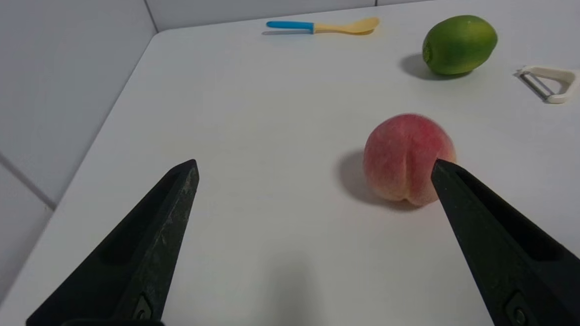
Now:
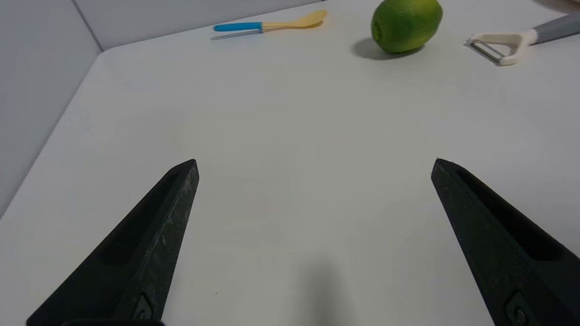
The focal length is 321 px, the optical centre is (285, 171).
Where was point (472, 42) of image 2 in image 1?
[522, 73]
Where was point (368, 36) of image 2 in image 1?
[419, 52]
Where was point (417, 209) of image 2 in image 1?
[443, 235]
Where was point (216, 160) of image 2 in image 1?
[259, 158]
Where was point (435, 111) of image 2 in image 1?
[474, 141]
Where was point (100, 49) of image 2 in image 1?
[155, 30]
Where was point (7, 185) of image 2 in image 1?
[71, 154]
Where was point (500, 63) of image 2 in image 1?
[548, 100]
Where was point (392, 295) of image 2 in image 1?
[409, 312]
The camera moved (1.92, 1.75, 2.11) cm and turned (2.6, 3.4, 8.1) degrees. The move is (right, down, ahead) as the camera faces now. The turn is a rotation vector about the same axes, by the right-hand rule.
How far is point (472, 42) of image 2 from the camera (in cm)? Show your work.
Match in image 1: (522, 73)
Lens distortion: small
Corrected for the turn = (522, 73) rotated by (-2.6, -3.4, -8.1) degrees = (477, 63)
Shift in y = 63 − 42 = 21 px
Pixels from centre = 63 − 171 = -108 px
Depth = (focal length × move down − pixels from centre × move ahead) ÷ shift = (321 × 1.75 − (-108) × 2.11) ÷ 21 = (561.75 − (-227.88)) ÷ 21 = 789.63 ÷ 21 = 37.6 cm
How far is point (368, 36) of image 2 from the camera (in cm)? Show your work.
Match in image 1: (419, 52)
Lens distortion: small
Corrected for the turn = (419, 52) rotated by (-2.6, -3.4, -8.1) degrees = (379, 55)
Shift in y = 55 − 36 = 19 px
Pixels from centre = 55 − 171 = -116 px
Depth = (focal length × move down − pixels from centre × move ahead) ÷ shift = (321 × 1.75 − (-116) × 2.11) ÷ 19 = (561.75 − (-244.76)) ÷ 19 = 806.51 ÷ 19 = 42.4 cm
